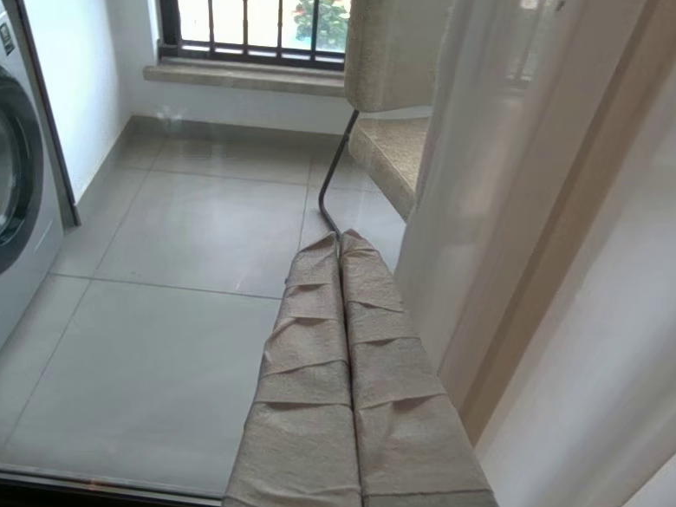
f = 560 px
(1) What distance separates the spot at (225, 44) from the camera? Give it in meters. Answer in JSON.
Solution: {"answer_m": 1.91}
(2) i need the depth for the spot at (33, 429)
Give it in meters. Answer in JSON.
Solution: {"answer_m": 1.14}
(3) distance from camera to the spot at (9, 20)? Give it in meters. Answer in JSON.
Solution: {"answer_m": 1.17}
(4) What's the 3D distance the spot at (289, 218) to the spot at (225, 44)? Give it in meters. Answer in JSON.
Solution: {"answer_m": 0.67}
